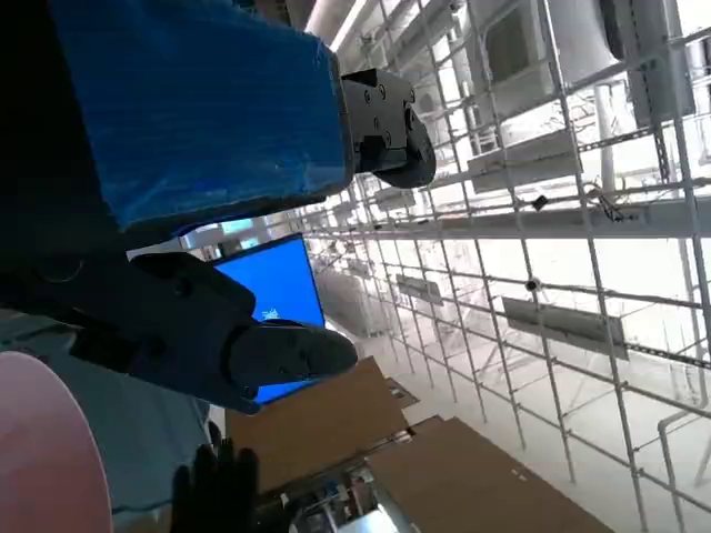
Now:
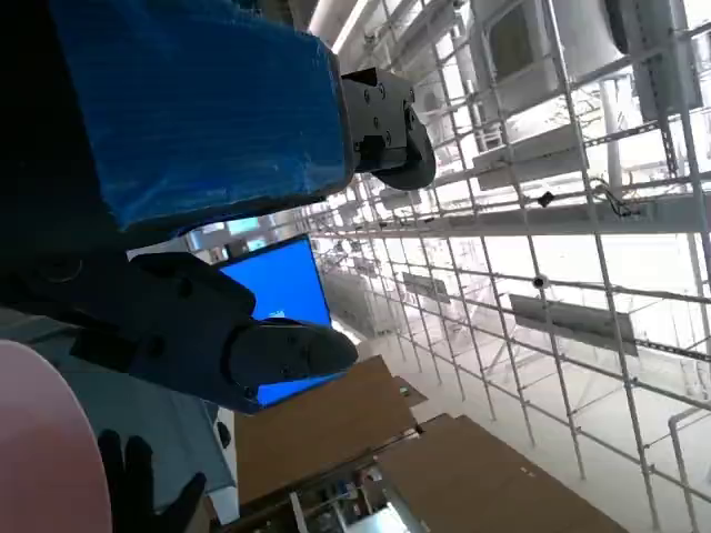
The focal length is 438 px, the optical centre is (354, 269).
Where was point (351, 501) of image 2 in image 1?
[342, 502]
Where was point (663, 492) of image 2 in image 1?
[652, 495]
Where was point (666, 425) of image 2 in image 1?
[655, 429]
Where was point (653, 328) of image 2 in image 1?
[644, 332]
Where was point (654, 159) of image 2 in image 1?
[647, 164]
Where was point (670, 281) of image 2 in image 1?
[661, 286]
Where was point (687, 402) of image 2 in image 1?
[676, 406]
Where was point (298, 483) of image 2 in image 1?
[289, 484]
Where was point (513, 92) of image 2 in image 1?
[509, 96]
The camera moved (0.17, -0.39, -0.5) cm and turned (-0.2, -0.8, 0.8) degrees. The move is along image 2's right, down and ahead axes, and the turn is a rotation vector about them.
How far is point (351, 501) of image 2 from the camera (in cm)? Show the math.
Same point in image 1: (342, 502)
Lens distortion: small
With the camera's turn undone = (342, 502) rotated by (0.2, 0.8, -0.8) degrees = (351, 500)
Disparity in y = 500 - 501 = -1 px, too small to triangulate
Depth by eye: about 391.6 cm
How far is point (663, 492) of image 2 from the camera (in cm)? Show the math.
Same point in image 1: (652, 495)
Lens distortion: small
With the camera's turn undone = (652, 495) rotated by (0.2, 0.8, -0.8) degrees = (664, 491)
Disparity in x = 664 - 663 = 1 px, too small to triangulate
Depth by eye: about 274.9 cm
